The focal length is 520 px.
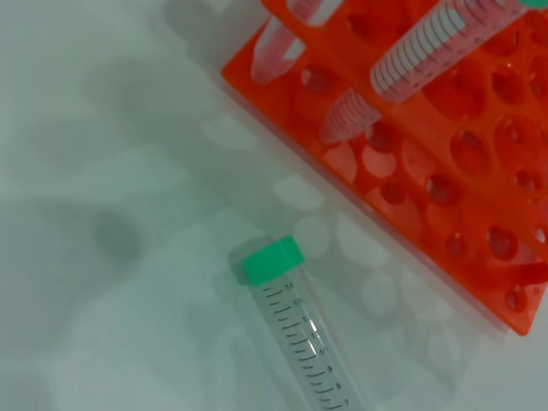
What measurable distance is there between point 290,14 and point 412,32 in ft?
0.120

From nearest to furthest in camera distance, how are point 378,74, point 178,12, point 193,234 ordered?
point 378,74 → point 193,234 → point 178,12

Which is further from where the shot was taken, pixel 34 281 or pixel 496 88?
pixel 496 88

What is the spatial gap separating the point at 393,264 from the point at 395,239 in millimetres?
11

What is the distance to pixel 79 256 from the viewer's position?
0.563 feet

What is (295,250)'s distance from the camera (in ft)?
0.596

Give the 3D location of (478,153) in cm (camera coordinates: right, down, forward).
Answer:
(7.0, -1.8, 17.5)

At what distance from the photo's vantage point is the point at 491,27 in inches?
5.22

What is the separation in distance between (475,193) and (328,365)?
0.075 metres

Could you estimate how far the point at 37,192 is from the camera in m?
0.172

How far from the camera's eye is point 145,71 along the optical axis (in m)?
0.197

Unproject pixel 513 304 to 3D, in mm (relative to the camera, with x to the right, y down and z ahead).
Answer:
(104, 41, 223)

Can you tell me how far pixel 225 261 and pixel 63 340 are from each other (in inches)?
2.31

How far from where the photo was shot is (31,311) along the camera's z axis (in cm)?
16.2

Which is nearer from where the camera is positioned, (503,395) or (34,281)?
(34,281)

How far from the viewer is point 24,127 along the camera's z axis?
17.6 cm

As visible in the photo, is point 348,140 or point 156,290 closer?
point 156,290

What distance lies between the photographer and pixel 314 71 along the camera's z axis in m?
0.218

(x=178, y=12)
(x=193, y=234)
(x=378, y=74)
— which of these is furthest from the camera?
(x=178, y=12)

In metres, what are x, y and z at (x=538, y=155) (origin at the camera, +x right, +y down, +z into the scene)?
(0.099, -0.019, 0.193)

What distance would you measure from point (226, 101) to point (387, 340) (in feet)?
0.374

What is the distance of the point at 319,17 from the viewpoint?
0.160 meters

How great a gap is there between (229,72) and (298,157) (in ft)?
0.144
